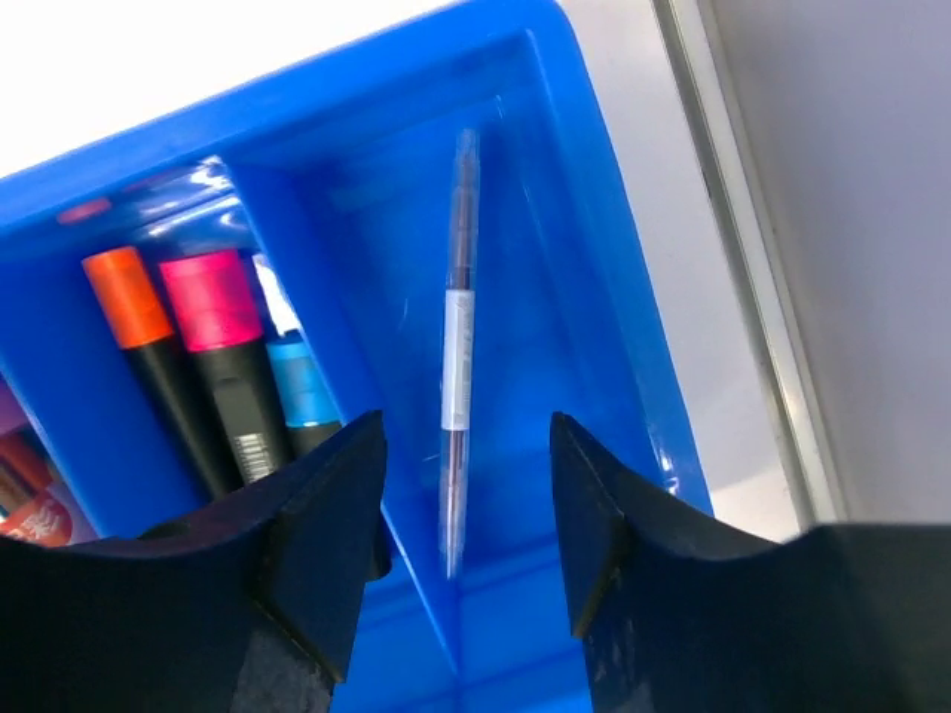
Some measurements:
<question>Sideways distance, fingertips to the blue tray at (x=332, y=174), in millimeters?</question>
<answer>The lateral shift required before the jaws line up with the blue tray is 51 mm to the left.</answer>
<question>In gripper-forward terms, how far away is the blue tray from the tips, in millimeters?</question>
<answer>The approach depth from the fingertips to the blue tray is about 101 mm.</answer>
